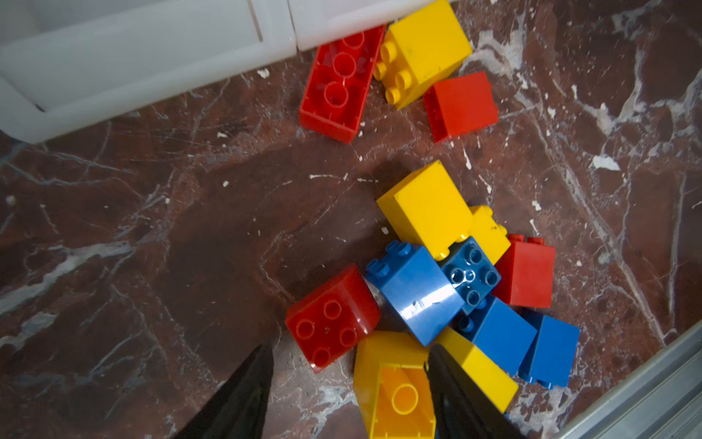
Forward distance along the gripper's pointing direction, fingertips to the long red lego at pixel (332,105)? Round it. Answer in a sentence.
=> Measured along the approach axis, the fingertips are short of the long red lego at pixel (332,105) by 8 cm.
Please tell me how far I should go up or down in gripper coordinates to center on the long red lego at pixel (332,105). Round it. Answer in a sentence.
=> The up/down offset of the long red lego at pixel (332,105) from the tool axis, in the end effector's frame, is 8 cm up.
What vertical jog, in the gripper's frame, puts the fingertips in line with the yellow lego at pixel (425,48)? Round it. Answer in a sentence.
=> The up/down move of the end effector in its own frame that lines it up with the yellow lego at pixel (425,48) is 10 cm up.
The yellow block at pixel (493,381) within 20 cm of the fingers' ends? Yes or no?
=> Yes
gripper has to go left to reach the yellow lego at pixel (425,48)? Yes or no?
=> No
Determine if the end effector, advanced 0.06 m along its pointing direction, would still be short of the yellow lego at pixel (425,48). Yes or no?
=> Yes
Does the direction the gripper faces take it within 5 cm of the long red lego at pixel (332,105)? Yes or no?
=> No
